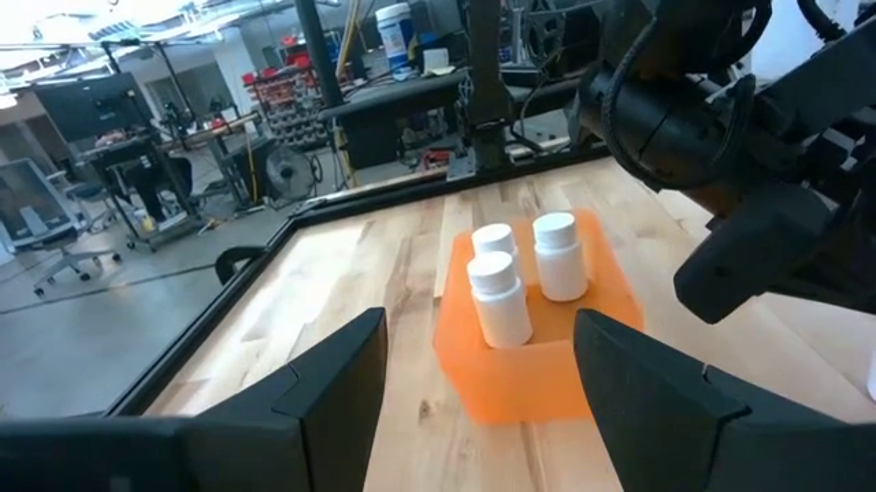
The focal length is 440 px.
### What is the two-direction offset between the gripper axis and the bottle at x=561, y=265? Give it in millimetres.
right: 85 mm, down: 77 mm

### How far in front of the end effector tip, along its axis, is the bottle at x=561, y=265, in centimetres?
23.2 cm

